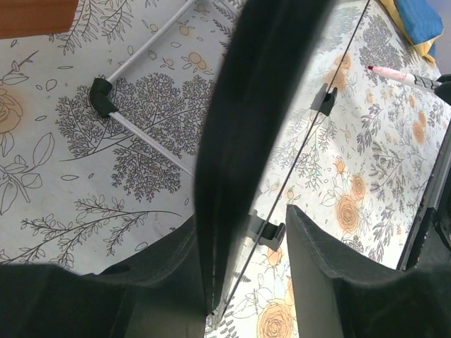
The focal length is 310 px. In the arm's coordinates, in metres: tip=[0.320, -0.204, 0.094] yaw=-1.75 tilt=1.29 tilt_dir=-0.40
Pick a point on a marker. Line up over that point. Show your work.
Marker: at (410, 79)
Spot straight below the gripper: (180, 229)
Error right in the image ≈ 0.156 m
Error up in the image ≈ 0.133 m
Image right, in the arm's axes = (cos(yaw), sin(yaw)) = (cos(-1.75), sin(-1.75)) = (-0.178, -0.984)
Image up, in the arm's axes = (-sin(yaw), cos(yaw)) = (0.984, -0.178)
Move = error right · image right + error up · image up = 0.156 · (-0.178, -0.984) + 0.133 · (0.984, -0.178) = (0.103, -0.177) m
Target = tip + move = (0.320, -0.204) + (0.103, -0.177) = (0.423, -0.381) m
Distance to move = √(0.103² + (-0.177)²) = 0.205 m
Lined up before moving (within 0.02 m)? 0.205 ≥ 0.02, so no
